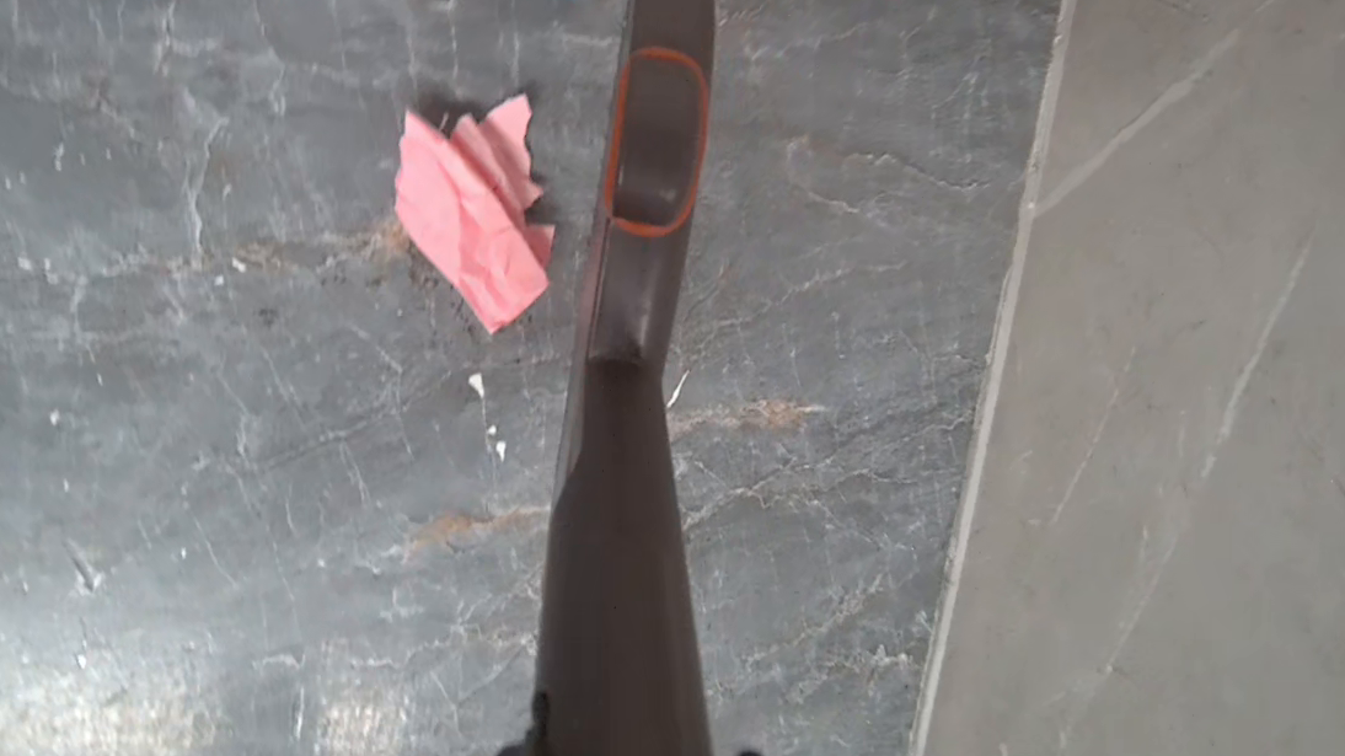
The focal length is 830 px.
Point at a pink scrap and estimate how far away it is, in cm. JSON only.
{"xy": [464, 185], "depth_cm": 26.8}
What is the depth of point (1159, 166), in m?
0.38
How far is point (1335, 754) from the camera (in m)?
0.28
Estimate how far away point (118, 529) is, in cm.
25.8
